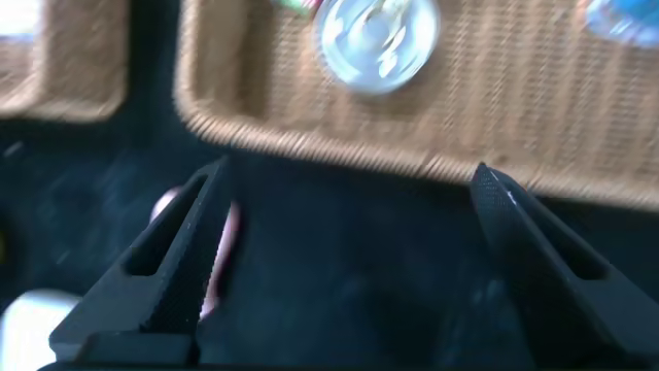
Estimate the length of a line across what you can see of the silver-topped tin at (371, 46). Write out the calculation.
Physical size ≈ 6.5 cm
Opposite edges: (317, 46), (435, 46)
Size in the image = 435 − 317 = 118 px
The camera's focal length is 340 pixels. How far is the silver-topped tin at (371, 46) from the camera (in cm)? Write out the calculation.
Distance = focal length × physical size / size in the image = 340 × 6.5 / 118 = 18.7 cm
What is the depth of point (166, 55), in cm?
24.1
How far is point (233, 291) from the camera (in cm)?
25.9
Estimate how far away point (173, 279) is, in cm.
8.0
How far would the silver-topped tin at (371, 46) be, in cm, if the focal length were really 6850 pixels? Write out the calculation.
Distance = focal length × physical size / size in the image = 6850 × 6.5 / 118 = 377.3 cm
